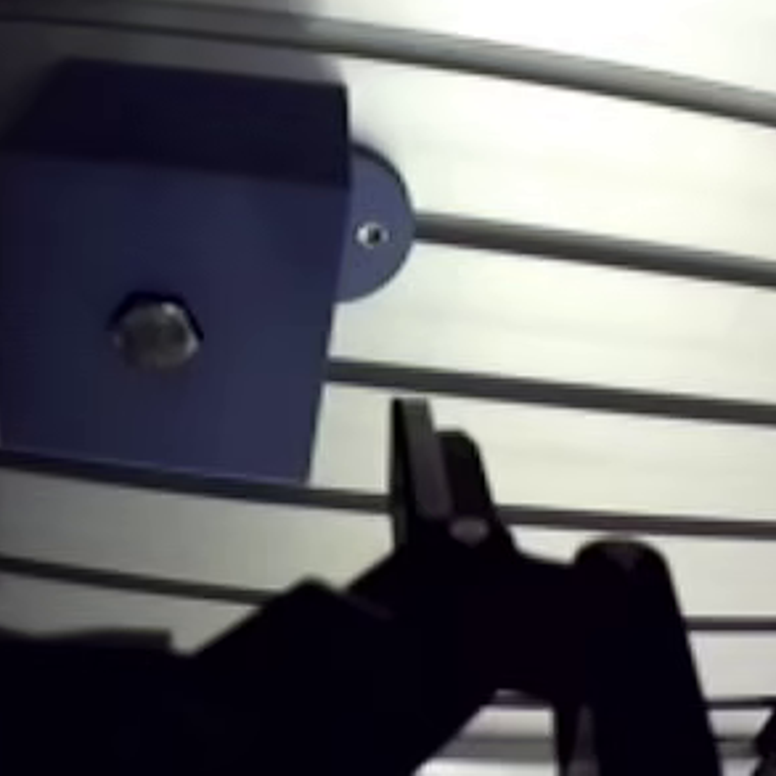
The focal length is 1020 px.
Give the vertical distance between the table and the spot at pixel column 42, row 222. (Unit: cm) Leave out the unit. 7
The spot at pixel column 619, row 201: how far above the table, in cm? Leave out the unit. 0
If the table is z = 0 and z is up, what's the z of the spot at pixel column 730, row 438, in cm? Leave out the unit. 0
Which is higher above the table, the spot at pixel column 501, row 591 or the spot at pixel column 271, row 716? spot at pixel column 271, row 716
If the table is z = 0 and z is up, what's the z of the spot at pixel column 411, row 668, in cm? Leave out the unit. 18
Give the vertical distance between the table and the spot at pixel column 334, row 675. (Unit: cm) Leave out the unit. 19
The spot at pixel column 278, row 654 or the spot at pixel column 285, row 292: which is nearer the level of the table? spot at pixel column 285, row 292
